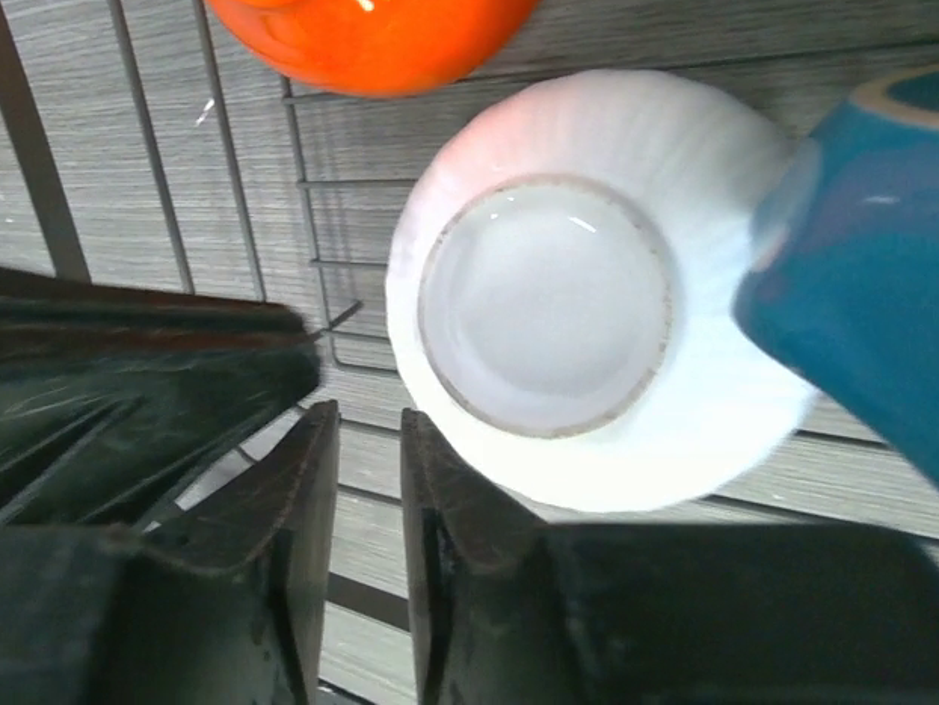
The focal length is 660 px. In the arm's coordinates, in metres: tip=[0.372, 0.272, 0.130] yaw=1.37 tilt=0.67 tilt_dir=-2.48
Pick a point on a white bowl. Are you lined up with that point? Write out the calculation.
White bowl: pixel (589, 379)
Where the gripper would land if lowered vertically: (530, 270)
Error right in the image ≈ 0.043 m
Error up in the image ≈ 0.009 m (measured in the arm's xy plane; from this camera angle, the point appears below the landing spot)
Image right, in the arm's axes = (cos(yaw), sin(yaw)) = (cos(1.37), sin(1.37)) = (0.199, 0.980)
Image up, in the arm's axes = (-sin(yaw), cos(yaw)) = (-0.980, 0.199)
Move = error right × image right + error up × image up = 0.043 × (0.199, 0.980) + 0.009 × (-0.980, 0.199) = (0.000, 0.044) m
New position = tip + move = (0.372, 0.272) + (0.000, 0.044) = (0.372, 0.316) m
Distance to move = √(0.000² + 0.044²) = 0.044 m
Lined up (within 0.02 m)? 0.044 ≥ 0.02, so no
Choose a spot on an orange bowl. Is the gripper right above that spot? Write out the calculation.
Orange bowl: pixel (363, 36)
Where the gripper would land if lowered vertically: (530, 270)
Error right in the image ≈ -0.028 m
Error up in the image ≈ 0.077 m
Image right, in the arm's axes = (cos(yaw), sin(yaw)) = (cos(1.37), sin(1.37)) = (0.199, 0.980)
Image up, in the arm's axes = (-sin(yaw), cos(yaw)) = (-0.980, 0.199)
Move = error right × image right + error up × image up = -0.028 × (0.199, 0.980) + 0.077 × (-0.980, 0.199) = (-0.081, -0.012) m
New position = tip + move = (0.372, 0.272) + (-0.081, -0.012) = (0.291, 0.260) m
Distance to move = √((-0.081)² + (-0.012)²) = 0.082 m
Lined up (within 0.02 m)? 0.082 ≥ 0.02, so no
